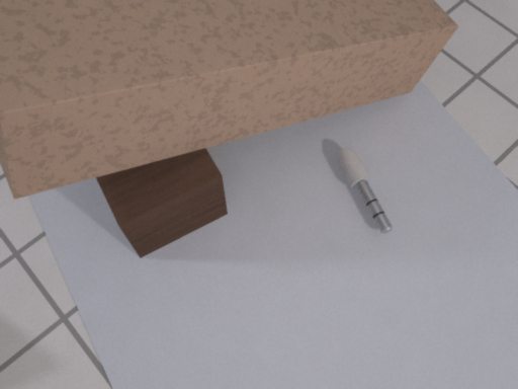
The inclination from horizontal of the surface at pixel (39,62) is 19°.
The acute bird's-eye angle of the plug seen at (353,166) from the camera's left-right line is 68°.
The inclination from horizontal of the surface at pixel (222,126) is 90°.
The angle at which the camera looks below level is 65°.
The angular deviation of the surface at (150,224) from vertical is 0°.
